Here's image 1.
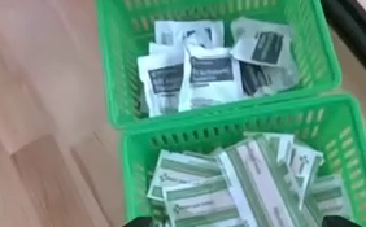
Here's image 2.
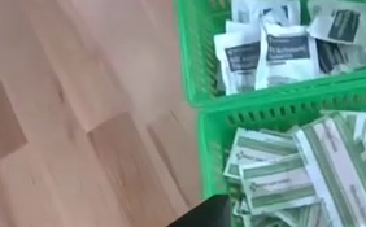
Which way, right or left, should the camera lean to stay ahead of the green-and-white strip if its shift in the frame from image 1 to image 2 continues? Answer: right
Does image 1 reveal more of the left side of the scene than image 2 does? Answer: no
